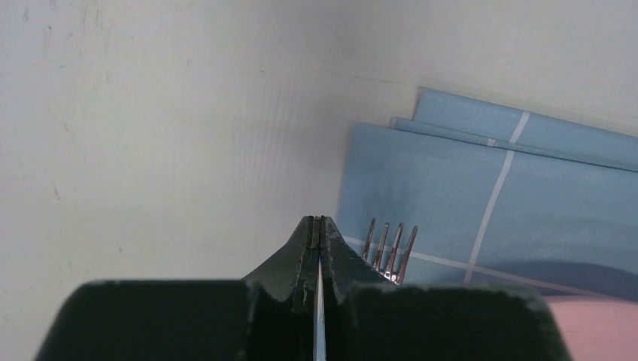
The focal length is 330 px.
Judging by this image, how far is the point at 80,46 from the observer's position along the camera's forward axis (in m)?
0.182

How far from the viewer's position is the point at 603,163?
14.6cm

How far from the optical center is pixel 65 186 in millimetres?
204

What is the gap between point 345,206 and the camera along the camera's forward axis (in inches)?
6.82

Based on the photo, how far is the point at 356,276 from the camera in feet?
0.264

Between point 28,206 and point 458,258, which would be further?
point 28,206

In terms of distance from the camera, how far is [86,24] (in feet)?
0.586

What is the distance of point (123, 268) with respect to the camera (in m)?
0.210

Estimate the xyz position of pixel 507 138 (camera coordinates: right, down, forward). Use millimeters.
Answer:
(86, -21, 151)

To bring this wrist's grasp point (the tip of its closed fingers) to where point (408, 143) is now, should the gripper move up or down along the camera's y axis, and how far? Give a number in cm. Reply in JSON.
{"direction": "up", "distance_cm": 3.8}

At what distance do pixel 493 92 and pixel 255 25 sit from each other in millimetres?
119

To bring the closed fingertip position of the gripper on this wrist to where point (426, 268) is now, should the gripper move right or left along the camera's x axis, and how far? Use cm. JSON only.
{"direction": "right", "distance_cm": 5.6}

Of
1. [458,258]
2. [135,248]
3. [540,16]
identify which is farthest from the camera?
[135,248]

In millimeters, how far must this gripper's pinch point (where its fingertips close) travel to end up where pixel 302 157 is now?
40

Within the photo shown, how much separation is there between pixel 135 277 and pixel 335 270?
18.1 cm

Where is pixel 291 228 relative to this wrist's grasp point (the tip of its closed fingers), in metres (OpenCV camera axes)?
(-0.016, 0.007, 0.033)

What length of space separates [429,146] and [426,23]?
0.056 m

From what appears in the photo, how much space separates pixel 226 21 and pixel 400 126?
4.04 inches

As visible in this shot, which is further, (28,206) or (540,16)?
(28,206)

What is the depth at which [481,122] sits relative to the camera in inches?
5.96

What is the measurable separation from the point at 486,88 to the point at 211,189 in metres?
0.151

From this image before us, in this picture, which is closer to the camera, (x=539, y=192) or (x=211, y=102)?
(x=539, y=192)

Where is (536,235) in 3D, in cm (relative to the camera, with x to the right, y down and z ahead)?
(10.4, 2.6, 15.7)

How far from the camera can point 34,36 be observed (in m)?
0.185

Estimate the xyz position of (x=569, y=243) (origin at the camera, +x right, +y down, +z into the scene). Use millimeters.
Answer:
(119, 29, 155)

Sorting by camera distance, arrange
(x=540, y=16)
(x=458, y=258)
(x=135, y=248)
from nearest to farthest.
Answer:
(x=540, y=16) → (x=458, y=258) → (x=135, y=248)

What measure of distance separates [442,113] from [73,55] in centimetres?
20.5
